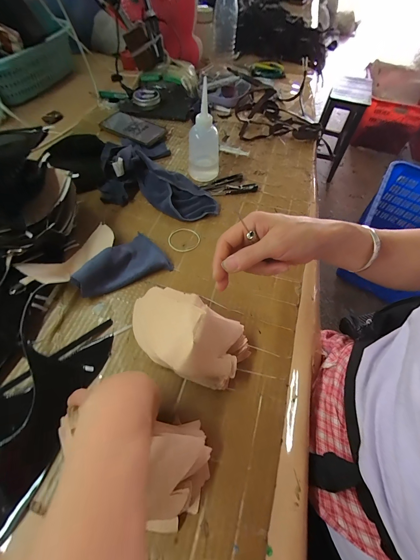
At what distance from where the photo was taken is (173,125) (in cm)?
63.2

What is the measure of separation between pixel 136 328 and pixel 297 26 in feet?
3.776

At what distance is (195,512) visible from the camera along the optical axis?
25.9 centimetres

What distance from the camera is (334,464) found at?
10.47 inches

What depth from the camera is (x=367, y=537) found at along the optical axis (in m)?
0.242

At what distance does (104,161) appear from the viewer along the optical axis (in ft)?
1.626

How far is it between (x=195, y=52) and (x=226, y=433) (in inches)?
42.10

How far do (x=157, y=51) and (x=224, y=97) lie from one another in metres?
0.209

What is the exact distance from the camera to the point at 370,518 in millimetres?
239

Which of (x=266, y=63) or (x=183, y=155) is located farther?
(x=266, y=63)

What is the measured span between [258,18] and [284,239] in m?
1.099

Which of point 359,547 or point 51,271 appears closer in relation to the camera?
point 359,547

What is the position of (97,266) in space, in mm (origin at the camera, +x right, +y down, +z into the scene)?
(-175, -20, 381)

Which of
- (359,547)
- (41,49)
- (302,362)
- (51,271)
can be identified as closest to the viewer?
(359,547)

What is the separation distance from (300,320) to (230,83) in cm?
66.0

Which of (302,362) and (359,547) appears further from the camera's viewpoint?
(302,362)

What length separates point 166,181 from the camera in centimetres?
49.1

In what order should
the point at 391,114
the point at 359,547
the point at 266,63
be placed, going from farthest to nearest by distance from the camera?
the point at 391,114 > the point at 266,63 > the point at 359,547

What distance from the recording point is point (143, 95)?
640mm

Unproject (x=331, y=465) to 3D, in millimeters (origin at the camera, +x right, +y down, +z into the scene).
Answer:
(133, 202, 268)

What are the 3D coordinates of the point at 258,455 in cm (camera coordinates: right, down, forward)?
(5.6, 20.4, 28.6)

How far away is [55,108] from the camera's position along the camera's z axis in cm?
65.2

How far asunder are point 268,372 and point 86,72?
986mm
